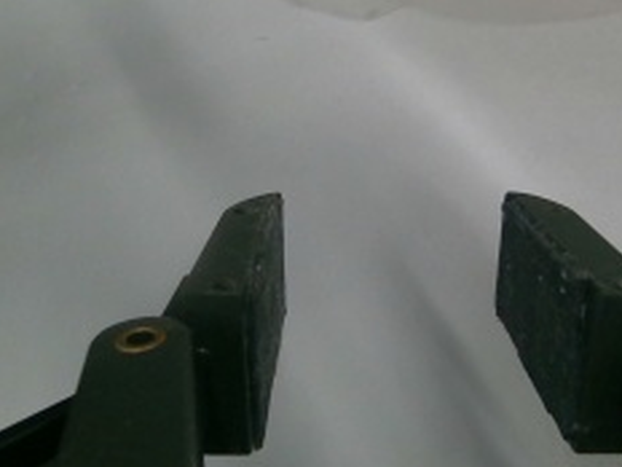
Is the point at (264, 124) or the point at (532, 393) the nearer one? the point at (532, 393)
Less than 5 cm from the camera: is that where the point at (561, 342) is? no
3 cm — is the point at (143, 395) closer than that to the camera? no
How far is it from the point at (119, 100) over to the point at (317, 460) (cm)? 16.8 cm
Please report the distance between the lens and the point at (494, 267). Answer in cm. 15.4 cm
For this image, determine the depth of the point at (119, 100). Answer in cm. 24.2 cm
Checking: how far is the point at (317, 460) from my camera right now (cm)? 14.5 cm
